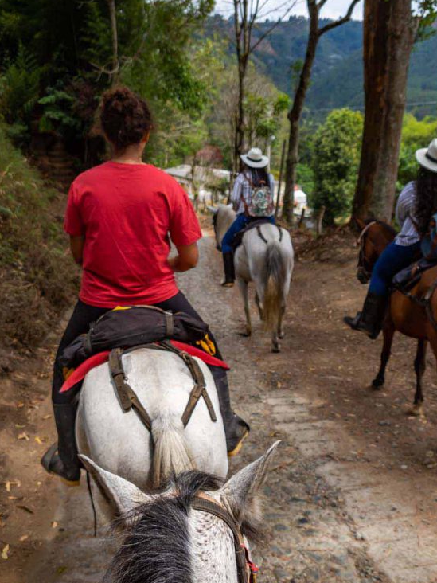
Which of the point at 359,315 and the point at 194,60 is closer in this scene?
the point at 359,315

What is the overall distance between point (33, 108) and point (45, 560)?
38.4 feet

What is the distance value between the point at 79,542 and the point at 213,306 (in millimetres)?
6252

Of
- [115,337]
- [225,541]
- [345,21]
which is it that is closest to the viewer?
[225,541]

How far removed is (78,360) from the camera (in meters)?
2.52

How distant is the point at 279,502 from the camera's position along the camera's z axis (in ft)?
12.2

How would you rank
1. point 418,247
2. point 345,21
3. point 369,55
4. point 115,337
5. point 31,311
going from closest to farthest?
point 115,337 < point 418,247 < point 31,311 < point 369,55 < point 345,21

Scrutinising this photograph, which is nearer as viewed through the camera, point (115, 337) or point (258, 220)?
point (115, 337)

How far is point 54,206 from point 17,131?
117 inches

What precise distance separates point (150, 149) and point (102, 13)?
3530 mm

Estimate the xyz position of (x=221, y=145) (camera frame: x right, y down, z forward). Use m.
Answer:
(0.34, -12.40, 42.73)

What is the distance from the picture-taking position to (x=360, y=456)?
4.32 metres

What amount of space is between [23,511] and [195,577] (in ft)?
10.3

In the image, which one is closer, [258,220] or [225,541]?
[225,541]

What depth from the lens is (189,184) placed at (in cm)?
4121

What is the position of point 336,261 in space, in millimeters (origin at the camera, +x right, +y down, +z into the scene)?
(2607, -651, 10719)

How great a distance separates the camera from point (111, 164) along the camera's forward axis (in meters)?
2.57

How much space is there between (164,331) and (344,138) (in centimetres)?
3229

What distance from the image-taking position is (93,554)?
10.7 ft

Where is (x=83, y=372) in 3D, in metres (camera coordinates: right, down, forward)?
(-0.65, 0.40, 2.41)

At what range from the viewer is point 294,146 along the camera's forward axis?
14.8 m

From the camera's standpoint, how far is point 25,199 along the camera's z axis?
27.8 feet

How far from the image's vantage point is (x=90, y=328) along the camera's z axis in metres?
2.59
